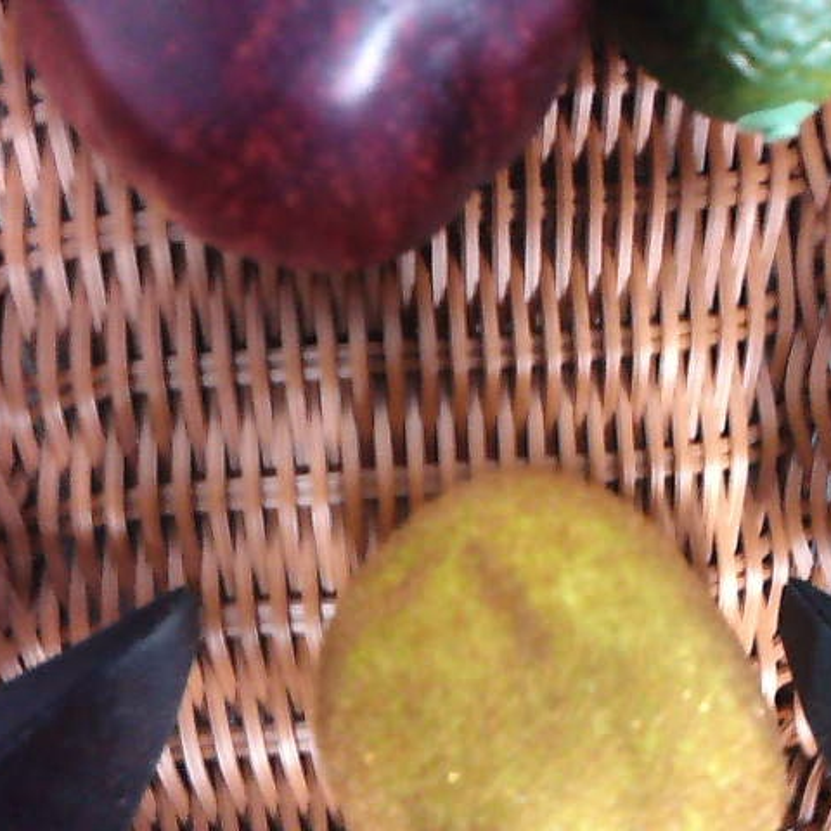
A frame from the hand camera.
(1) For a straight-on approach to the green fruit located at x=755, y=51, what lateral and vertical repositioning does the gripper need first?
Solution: Right 30 mm, then up 79 mm.
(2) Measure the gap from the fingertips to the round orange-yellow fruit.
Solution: 33 mm.
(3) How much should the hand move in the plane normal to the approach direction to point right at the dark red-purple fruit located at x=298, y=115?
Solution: Left 20 mm, then up 72 mm.
